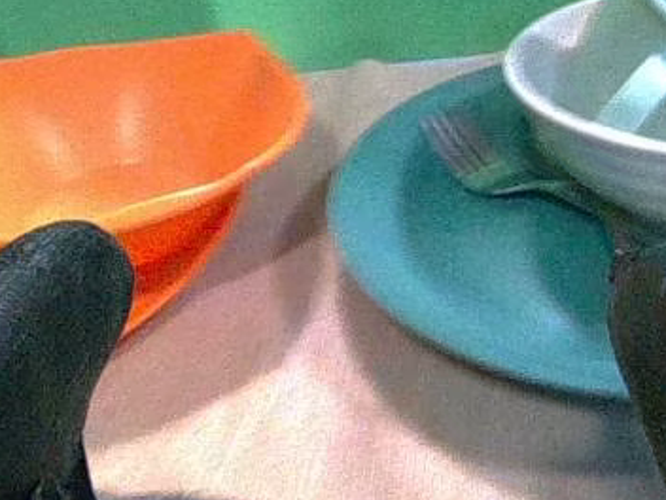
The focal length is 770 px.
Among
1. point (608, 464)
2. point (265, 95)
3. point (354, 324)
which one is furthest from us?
point (265, 95)

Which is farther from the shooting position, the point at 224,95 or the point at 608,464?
the point at 224,95

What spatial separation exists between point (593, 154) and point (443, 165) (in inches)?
3.68

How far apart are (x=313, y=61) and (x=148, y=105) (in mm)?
137

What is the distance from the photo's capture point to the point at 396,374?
258 millimetres

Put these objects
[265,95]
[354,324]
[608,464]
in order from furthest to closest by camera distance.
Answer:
[265,95]
[354,324]
[608,464]

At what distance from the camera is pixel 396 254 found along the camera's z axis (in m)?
0.274

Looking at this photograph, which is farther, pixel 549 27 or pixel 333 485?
pixel 549 27

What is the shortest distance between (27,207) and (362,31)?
0.224 metres

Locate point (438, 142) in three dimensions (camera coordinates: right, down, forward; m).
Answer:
(0.045, -0.046, 0.334)

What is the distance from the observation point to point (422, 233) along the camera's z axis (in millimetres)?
293

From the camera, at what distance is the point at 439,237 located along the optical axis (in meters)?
0.295

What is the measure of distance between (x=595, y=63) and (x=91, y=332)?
0.224 metres

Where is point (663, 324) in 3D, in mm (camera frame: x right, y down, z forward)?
(37, 8, 88)

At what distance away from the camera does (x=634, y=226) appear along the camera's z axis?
269 mm

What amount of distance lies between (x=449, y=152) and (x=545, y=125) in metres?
0.081

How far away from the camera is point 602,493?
0.210 meters

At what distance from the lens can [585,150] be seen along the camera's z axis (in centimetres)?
24.3

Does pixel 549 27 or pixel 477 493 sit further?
pixel 549 27

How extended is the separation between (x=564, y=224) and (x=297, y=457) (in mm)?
134

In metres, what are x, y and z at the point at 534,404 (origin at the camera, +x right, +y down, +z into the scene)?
(0.060, 0.046, 0.237)

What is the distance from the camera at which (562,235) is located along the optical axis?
0.289 metres

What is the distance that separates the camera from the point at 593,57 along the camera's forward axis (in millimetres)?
266
